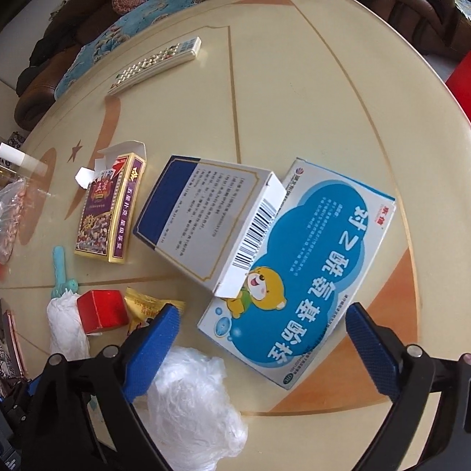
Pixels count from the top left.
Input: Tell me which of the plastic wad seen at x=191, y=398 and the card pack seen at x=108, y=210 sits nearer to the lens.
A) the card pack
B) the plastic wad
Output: B
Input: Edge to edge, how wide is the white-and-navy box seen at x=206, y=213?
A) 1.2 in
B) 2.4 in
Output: B
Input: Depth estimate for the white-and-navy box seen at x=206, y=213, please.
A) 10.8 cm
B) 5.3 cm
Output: A
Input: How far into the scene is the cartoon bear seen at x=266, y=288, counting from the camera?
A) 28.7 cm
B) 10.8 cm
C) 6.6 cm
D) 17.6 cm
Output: B
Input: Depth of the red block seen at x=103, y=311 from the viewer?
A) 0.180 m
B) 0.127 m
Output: B
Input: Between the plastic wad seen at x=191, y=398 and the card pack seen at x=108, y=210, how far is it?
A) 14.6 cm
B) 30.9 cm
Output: A
